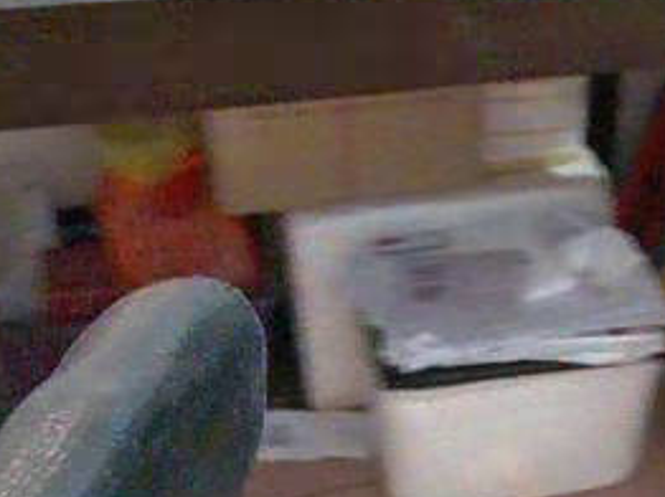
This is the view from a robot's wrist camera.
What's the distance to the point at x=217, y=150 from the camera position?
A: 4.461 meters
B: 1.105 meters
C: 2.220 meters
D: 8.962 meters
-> B
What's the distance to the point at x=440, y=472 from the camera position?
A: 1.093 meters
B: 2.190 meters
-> A
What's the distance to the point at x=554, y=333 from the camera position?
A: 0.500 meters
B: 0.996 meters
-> B
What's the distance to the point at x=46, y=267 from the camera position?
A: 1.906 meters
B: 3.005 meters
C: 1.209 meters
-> C
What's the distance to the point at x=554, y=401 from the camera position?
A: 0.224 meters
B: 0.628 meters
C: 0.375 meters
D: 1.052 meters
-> D
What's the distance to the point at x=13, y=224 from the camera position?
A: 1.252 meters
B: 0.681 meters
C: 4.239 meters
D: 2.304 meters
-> A
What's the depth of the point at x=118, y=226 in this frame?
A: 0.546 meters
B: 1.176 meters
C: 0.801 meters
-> B
